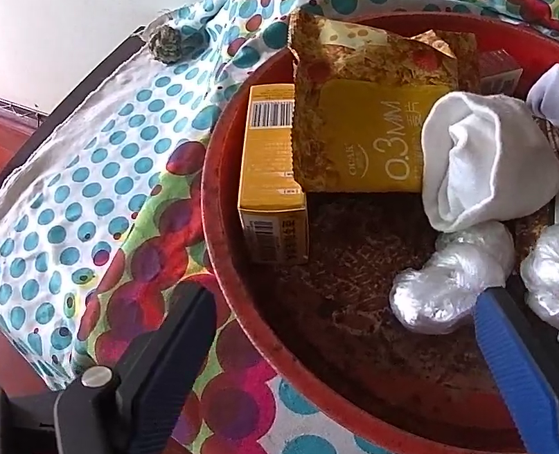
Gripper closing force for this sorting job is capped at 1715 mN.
Question: Along the viewing direction, how far away is the rigid yellow box at (271, 173), in millimeters? Number only.
Answer: 194

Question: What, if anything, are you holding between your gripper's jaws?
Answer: I don't appear to be holding anything between my jaws.

Question: camera-to-pixel (176, 213) minus camera-to-pixel (268, 398), in millimeters? Number only.
Answer: 62

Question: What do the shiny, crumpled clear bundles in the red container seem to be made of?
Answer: They seem to be made of thin, transparent plastic film or bags.

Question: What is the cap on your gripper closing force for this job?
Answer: 1715 mN

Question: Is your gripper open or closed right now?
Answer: It is open.

Question: Which is the far one, pixel (540, 370) or the glossy yellow foil pouch at (365, 124)?
Answer: glossy yellow foil pouch at (365, 124)

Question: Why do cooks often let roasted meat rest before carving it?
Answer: Resting helps the meat hold on to more of its juices when it is cut.

